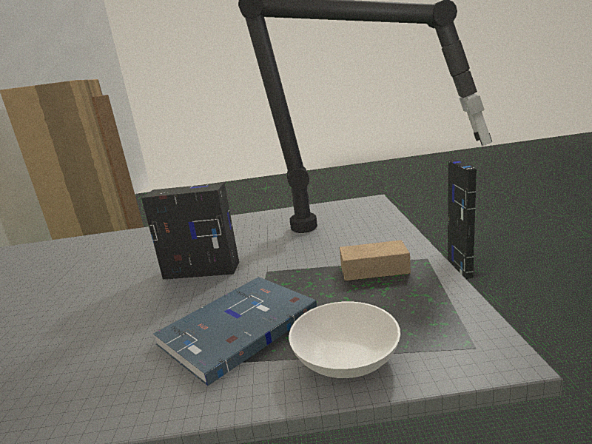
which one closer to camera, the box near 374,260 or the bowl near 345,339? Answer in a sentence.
It looks like the bowl is nearer.
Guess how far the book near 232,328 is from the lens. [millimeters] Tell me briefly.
Somewhere near 672 millimeters.
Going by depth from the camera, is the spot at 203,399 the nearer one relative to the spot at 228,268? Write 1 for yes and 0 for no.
1
